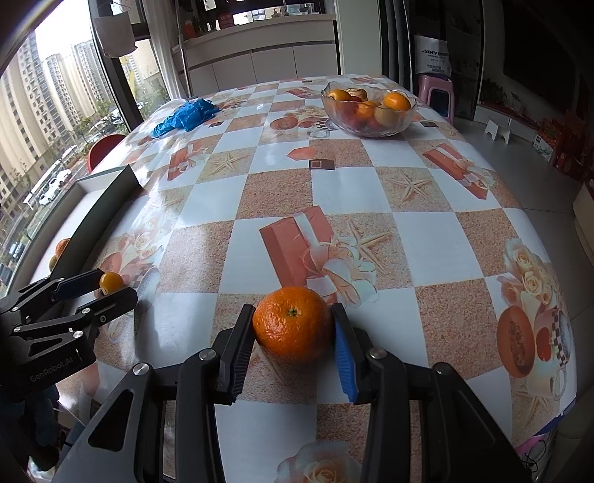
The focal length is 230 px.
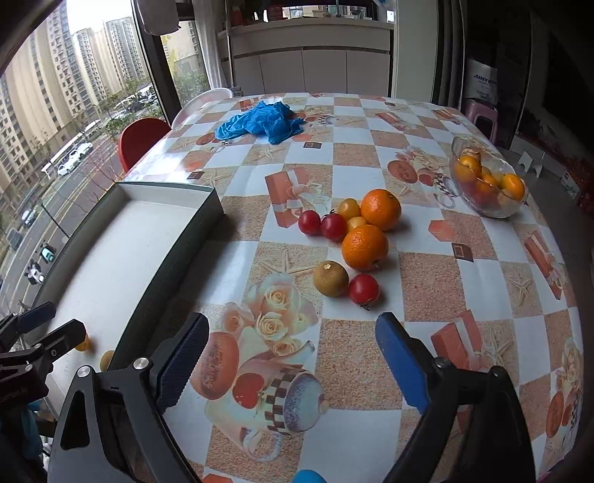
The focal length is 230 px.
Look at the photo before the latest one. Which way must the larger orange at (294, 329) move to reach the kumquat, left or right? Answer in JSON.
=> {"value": "left"}
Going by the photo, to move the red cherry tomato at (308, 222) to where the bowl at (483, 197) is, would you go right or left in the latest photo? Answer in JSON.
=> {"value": "right"}
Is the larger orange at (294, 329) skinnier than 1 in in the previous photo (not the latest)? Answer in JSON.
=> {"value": false}
